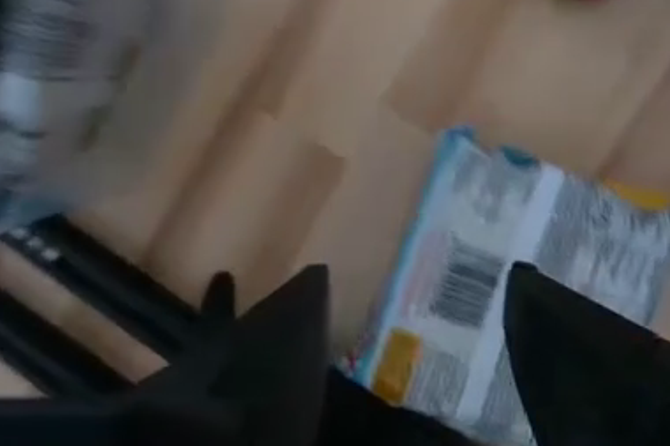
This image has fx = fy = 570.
Q1. To open up space between the gripper and the barcode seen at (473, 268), which way should the gripper move sideways?
A1. left

Q2. Does pushing the gripper 0.2 m ahead make its fingertips undershoot the barcode?
A2. no

